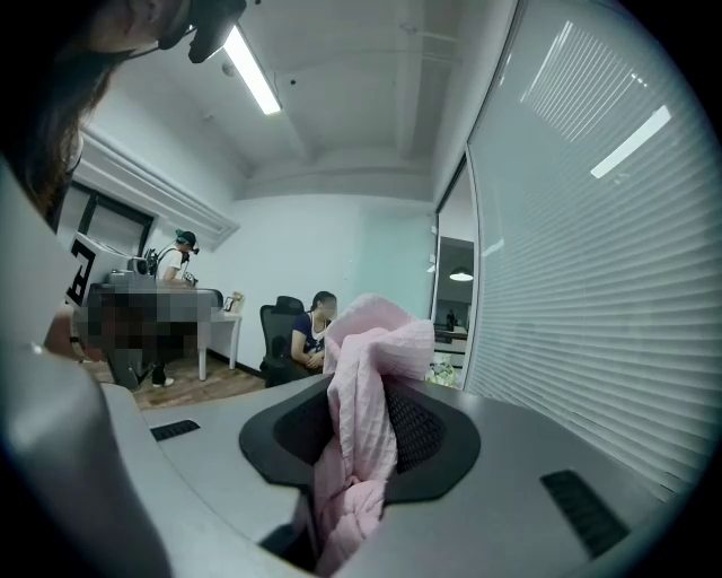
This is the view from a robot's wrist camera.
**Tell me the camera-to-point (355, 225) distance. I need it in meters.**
1.97m

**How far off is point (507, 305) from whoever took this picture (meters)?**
0.55m

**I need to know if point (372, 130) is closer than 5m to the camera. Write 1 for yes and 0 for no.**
1

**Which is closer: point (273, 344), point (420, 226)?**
point (273, 344)

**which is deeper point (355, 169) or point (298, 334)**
point (355, 169)

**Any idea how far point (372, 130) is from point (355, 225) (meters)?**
1.54m

